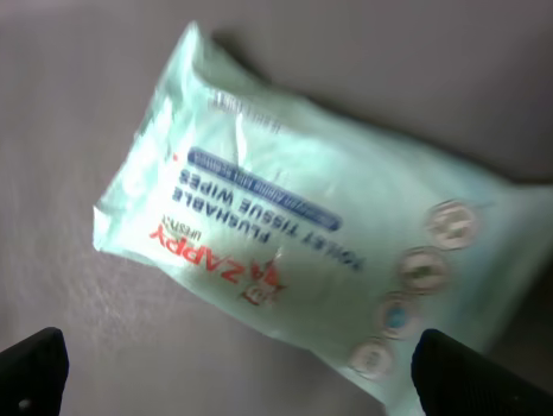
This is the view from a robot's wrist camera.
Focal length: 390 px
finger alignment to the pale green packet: 34 mm right and 18 mm up
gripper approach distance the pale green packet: 22 mm
